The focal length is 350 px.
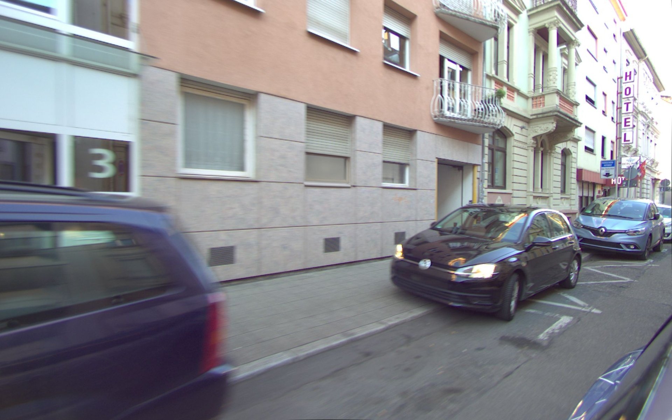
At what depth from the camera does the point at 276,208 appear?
19.8 ft

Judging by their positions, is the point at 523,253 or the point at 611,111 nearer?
the point at 523,253

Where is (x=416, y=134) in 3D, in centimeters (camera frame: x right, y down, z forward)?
(213, -174, 874)

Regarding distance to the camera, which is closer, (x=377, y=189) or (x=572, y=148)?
(x=377, y=189)

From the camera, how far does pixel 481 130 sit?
10437mm

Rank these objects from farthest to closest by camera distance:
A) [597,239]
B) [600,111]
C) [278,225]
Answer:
[600,111] → [597,239] → [278,225]

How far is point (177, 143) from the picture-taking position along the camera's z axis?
5.15 meters

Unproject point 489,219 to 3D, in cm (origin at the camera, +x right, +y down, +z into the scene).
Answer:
(294, 25, 648)

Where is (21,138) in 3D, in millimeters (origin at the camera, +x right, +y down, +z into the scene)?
(-3686, -774, 4133)

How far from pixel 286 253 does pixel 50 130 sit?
367cm

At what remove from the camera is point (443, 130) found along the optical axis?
9.42 m

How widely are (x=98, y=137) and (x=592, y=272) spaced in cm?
962

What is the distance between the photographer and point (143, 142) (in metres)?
4.65

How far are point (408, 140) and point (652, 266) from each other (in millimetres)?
6385

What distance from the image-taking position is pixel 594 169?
18683 millimetres

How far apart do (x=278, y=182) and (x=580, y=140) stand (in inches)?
713

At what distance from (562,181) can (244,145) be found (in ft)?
56.5

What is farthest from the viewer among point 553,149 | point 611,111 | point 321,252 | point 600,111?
point 611,111

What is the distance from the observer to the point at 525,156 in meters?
13.3

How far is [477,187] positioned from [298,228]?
690 cm

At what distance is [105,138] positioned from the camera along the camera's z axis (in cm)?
441

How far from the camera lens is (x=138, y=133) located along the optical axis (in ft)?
15.4

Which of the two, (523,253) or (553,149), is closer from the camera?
(523,253)
